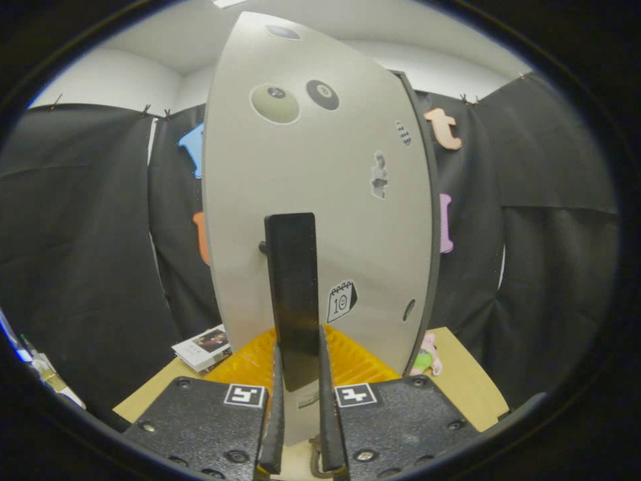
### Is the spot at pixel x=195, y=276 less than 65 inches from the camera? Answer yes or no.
yes

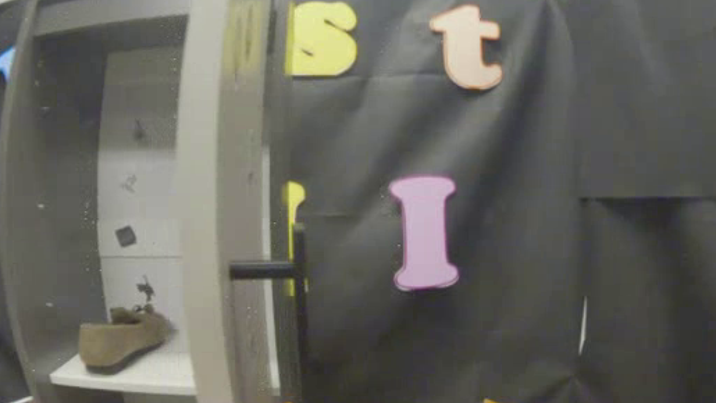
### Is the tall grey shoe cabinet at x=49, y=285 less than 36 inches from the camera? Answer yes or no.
yes

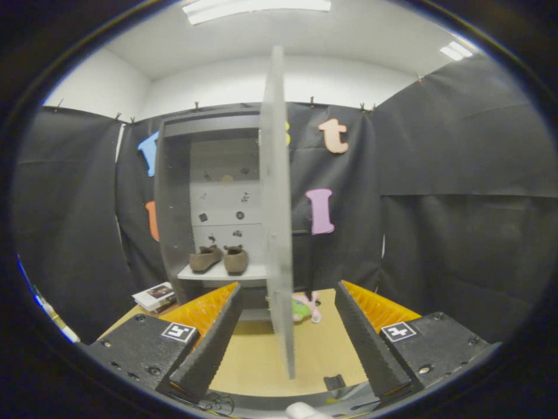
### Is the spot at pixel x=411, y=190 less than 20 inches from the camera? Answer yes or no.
no

